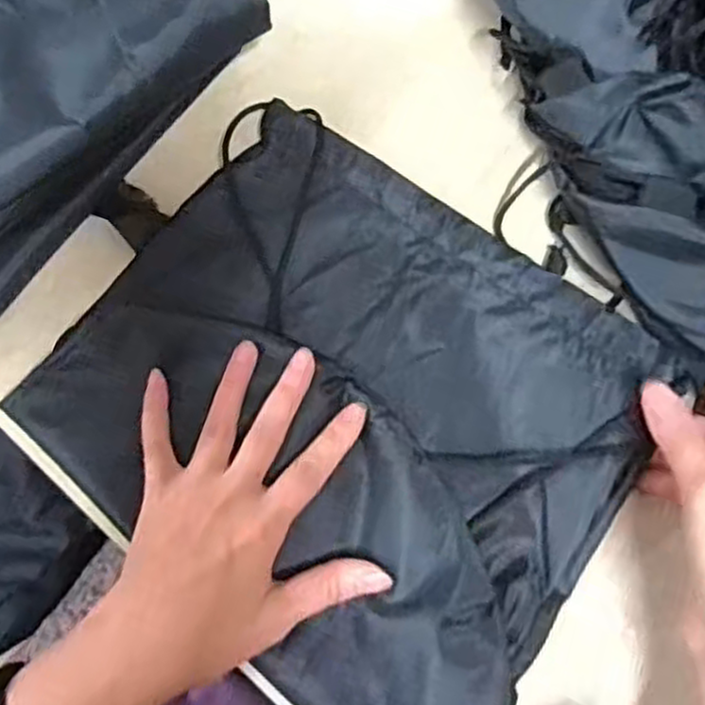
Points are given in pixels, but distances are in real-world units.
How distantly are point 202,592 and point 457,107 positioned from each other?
32.3 cm

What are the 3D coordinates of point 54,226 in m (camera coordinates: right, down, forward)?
(-0.175, -0.074, 0.417)

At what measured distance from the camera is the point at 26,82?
0.35 m

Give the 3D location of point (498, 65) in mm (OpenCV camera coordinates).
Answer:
(92, -188, 491)

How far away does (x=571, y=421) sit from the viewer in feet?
1.43

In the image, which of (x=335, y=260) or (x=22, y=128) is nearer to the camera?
(x=22, y=128)

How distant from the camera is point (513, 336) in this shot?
0.44 m

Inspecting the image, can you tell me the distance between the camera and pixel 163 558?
0.37 metres

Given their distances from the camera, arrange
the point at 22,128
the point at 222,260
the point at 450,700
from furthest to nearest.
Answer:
the point at 222,260 > the point at 450,700 > the point at 22,128

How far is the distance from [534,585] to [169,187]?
28.8 centimetres

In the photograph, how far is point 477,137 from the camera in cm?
48.1

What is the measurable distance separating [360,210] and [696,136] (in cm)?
17.4

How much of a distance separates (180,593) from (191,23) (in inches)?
11.11

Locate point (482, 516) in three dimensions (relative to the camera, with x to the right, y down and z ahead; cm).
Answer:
(6.2, 8.0, 43.0)

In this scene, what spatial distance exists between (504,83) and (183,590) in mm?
355

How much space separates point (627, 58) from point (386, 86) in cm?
14.0

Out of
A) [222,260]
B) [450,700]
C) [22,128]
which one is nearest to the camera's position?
[22,128]

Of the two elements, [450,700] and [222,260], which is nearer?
[450,700]

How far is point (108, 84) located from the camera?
0.36 meters

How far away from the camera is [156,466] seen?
1.284ft

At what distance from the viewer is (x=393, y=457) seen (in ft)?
1.36

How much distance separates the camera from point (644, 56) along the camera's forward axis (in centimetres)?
41.4
